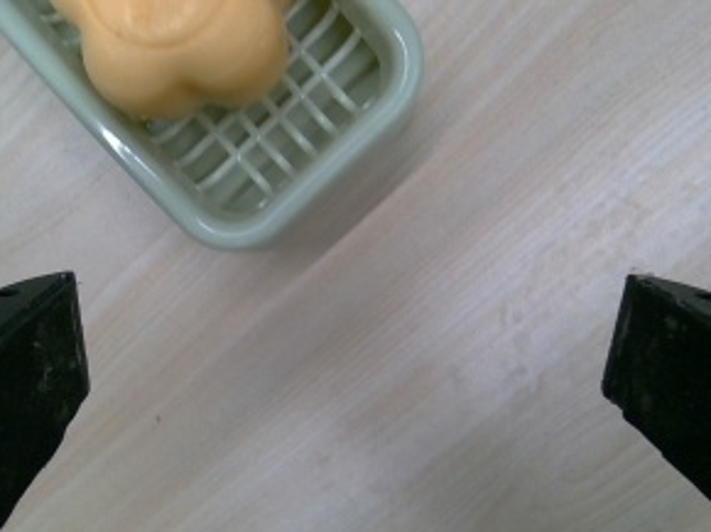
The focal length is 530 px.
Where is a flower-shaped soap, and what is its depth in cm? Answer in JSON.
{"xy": [180, 52], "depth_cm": 12.7}
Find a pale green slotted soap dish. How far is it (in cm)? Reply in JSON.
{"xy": [234, 167], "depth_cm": 17.4}
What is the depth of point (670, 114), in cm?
16.8
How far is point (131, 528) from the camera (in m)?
0.203
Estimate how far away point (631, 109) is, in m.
0.169
